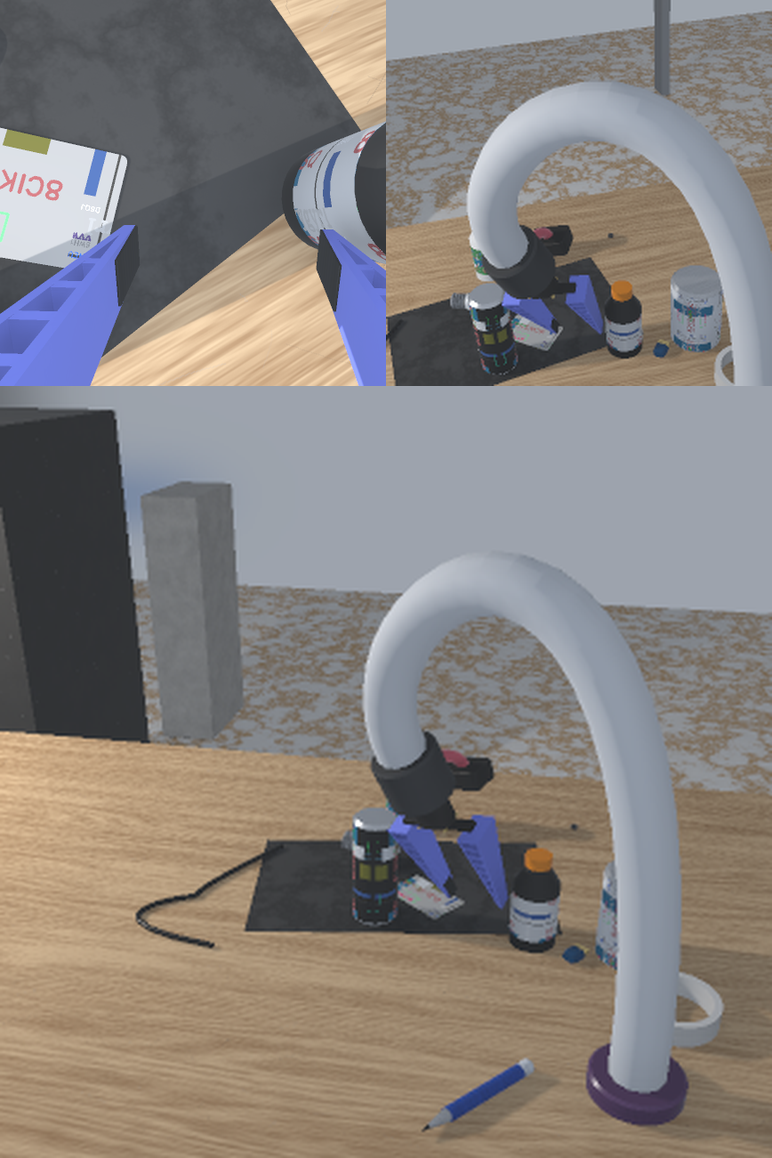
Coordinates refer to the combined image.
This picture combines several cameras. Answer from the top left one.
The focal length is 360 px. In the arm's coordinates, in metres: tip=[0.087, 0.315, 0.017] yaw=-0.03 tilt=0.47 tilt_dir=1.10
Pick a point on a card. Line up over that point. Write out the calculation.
Card: pixel (24, 194)
Going straight down, the gripper lands at: (209, 239)
Gap right in the picture ≈ -0.083 m
Gap up in the picture ≈ 0.019 m
Picture right, in the arm's axes = (cos(yaw), sin(yaw)) = (cos(-0.03), sin(-0.03)) = (1.000, -0.030)
Picture up, in the arm's axes = (-sin(yaw), cos(yaw)) = (0.030, 1.000)
Move = gap right × picture right + gap up × picture up = -0.083 × (1.000, -0.030) + 0.019 × (0.030, 1.000) = (-0.082, 0.021) m
New position = tip + move = (0.087, 0.315) + (-0.082, 0.021) = (0.005, 0.336) m
Length of the move = √((-0.082)² + 0.021²) = 0.085 m
Lined up before the move (within 0.02 m)? 0.085 ≥ 0.02, so no
